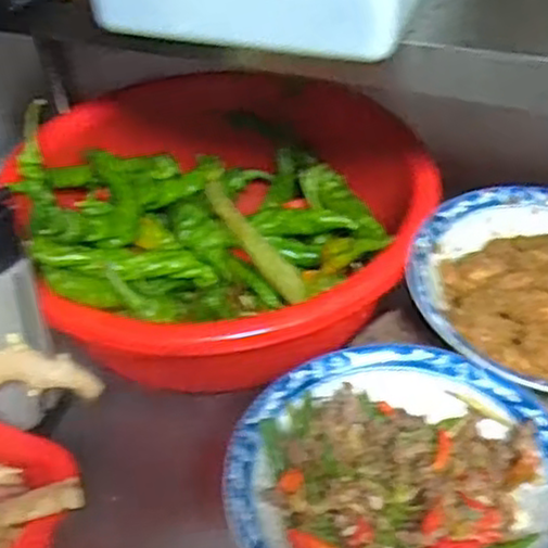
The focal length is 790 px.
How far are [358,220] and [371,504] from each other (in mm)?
319

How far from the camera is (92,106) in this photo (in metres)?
0.826

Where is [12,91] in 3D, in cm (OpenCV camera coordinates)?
(-33.1, -23.1, 99.3)

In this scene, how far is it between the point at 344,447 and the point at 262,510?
0.080 m

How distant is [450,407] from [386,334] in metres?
0.122

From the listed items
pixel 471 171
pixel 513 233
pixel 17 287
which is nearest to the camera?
pixel 17 287

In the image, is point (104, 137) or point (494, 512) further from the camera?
point (104, 137)

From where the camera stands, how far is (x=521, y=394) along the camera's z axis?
1.726 feet

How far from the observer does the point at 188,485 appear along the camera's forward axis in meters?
0.658

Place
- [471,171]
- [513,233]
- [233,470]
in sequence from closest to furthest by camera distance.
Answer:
[233,470] < [513,233] < [471,171]

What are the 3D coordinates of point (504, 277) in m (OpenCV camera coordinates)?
(0.180, 0.003, 0.621)

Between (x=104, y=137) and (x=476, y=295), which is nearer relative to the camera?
(x=476, y=295)

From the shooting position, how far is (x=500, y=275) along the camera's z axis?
62.7 cm

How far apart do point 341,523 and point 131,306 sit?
235 millimetres

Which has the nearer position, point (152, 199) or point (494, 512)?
point (494, 512)

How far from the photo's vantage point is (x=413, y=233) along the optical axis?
25.40 inches

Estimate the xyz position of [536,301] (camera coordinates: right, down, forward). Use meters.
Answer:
(0.201, 0.021, 0.608)

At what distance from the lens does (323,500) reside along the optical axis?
487 mm

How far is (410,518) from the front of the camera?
0.485 meters

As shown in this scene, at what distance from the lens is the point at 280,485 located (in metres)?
0.504

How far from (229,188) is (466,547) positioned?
496 mm

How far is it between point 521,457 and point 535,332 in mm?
125

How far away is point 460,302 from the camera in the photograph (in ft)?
2.003
